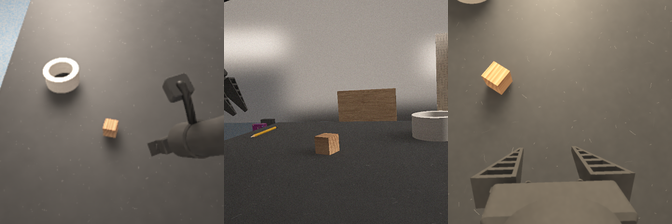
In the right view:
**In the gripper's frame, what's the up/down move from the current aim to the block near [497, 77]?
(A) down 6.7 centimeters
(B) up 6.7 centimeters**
B

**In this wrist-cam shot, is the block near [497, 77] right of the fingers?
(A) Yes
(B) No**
B

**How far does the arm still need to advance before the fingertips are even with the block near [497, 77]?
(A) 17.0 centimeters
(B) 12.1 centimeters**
B

